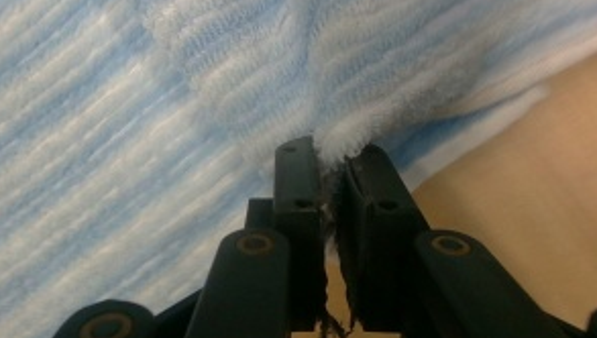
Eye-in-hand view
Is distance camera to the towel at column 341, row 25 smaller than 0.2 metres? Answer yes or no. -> Yes
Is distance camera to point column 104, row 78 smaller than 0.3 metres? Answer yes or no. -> Yes
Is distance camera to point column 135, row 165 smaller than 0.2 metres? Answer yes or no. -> Yes
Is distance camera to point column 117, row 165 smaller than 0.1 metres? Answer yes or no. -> No
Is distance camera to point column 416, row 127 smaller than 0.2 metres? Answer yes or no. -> Yes
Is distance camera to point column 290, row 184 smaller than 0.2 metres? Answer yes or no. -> Yes
